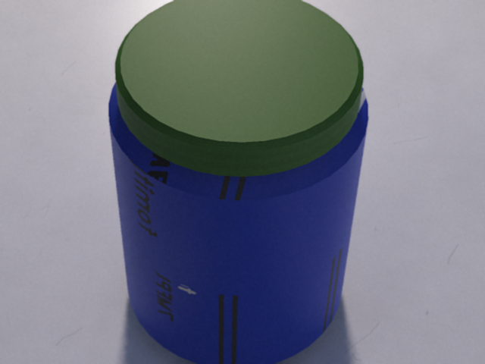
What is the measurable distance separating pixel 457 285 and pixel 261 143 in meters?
0.155

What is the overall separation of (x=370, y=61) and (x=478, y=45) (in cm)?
6.1

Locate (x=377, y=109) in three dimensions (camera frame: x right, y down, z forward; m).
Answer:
(0.067, -0.036, 0.487)

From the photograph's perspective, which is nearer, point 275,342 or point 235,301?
point 235,301

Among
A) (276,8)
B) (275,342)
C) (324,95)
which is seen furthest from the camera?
(275,342)

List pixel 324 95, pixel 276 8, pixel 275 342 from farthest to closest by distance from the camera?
pixel 275 342
pixel 276 8
pixel 324 95

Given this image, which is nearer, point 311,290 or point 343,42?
point 343,42

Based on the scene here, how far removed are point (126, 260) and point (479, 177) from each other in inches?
6.98

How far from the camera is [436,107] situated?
0.489m

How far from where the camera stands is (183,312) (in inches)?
14.03

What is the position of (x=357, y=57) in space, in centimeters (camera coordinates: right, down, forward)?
(3.8, -4.1, 32.3)

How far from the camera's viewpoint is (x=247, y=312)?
350 millimetres

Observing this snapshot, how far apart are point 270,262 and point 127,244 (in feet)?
0.197

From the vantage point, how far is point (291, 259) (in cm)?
33.4

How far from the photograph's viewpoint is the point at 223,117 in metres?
0.302

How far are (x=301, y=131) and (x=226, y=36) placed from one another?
0.051 metres

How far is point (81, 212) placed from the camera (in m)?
0.437

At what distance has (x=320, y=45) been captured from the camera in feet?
1.071

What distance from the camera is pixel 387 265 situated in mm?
420

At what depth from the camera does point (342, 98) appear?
30.9 cm

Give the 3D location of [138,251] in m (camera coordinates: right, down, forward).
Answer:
(-0.037, 0.025, 0.351)

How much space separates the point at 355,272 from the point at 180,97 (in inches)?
5.66
